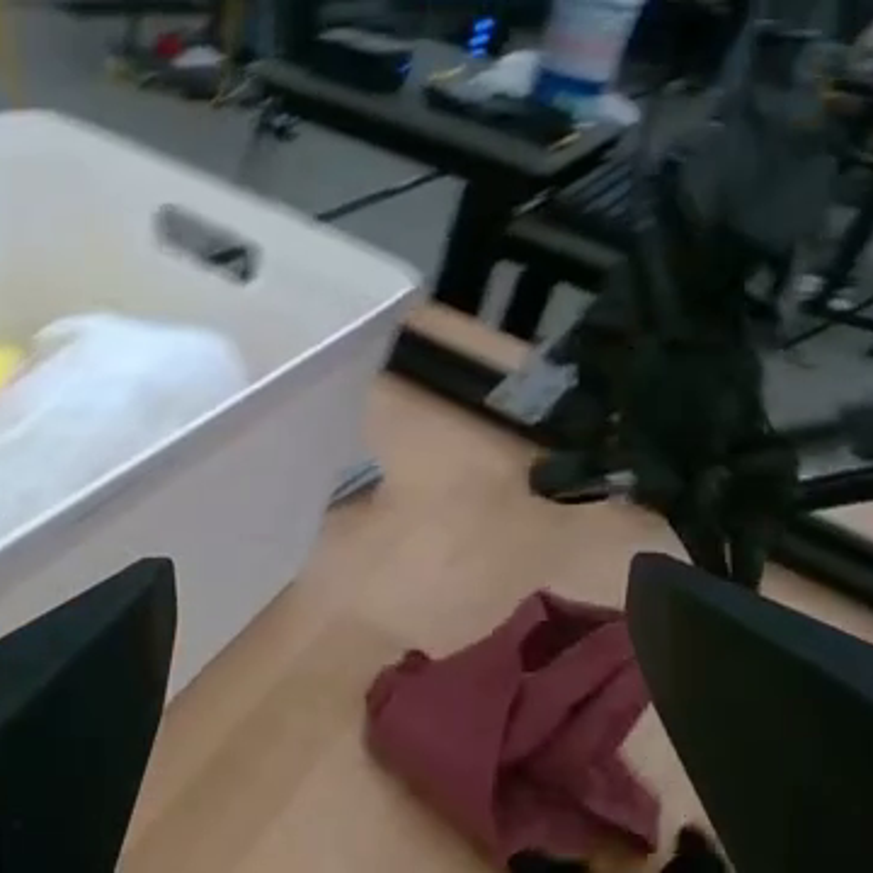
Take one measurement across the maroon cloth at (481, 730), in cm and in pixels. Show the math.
Actual span ≈ 15.1 cm
Endpoints: (369, 739), (635, 719)
Span in pixels = √((635 − 369)² + (739 − 719)²) = 267 px
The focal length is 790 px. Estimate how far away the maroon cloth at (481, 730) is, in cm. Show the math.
Distance = focal length × actual span ÷ span in pixels = 790 × 15.1 ÷ 267 = 44.7 cm
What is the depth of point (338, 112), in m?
1.066
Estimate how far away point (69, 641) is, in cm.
7.8
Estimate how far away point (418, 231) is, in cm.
338.2
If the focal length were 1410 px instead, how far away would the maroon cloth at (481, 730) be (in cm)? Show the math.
Distance = focal length × actual span ÷ span in pixels = 1410 × 15.1 ÷ 267 = 79.7 cm
